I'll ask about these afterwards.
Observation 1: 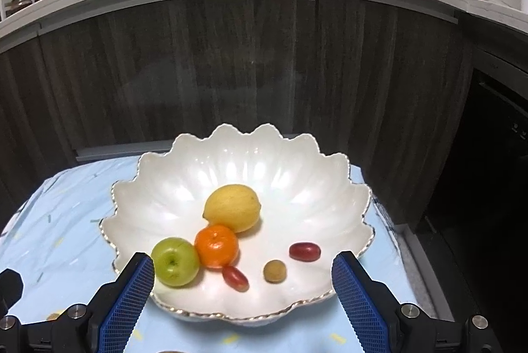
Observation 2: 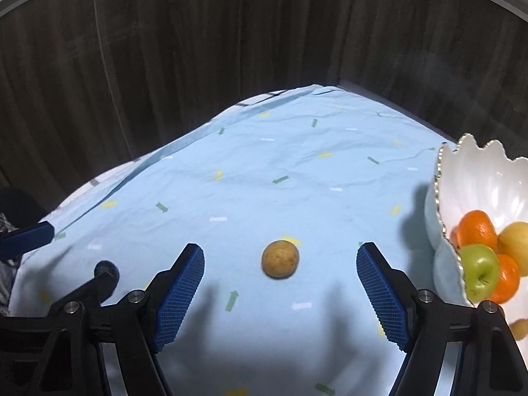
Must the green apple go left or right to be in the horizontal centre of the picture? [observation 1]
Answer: right
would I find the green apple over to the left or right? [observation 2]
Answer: right
